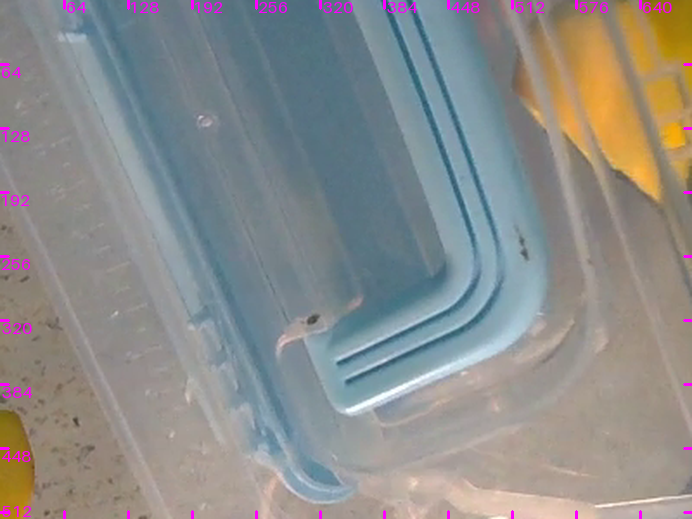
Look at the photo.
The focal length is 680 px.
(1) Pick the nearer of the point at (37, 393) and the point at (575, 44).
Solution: the point at (575, 44)
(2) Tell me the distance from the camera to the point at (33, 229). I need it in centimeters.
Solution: 26.0 centimetres
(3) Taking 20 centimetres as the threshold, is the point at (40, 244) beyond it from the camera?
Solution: yes
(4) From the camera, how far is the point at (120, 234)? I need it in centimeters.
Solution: 28.0 centimetres
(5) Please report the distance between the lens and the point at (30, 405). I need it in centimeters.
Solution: 25.4 centimetres
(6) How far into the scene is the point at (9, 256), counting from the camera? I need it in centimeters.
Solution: 25.4 centimetres
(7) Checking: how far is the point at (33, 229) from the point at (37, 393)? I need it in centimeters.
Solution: 6.2 centimetres
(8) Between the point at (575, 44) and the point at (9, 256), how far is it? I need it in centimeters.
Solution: 21.3 centimetres
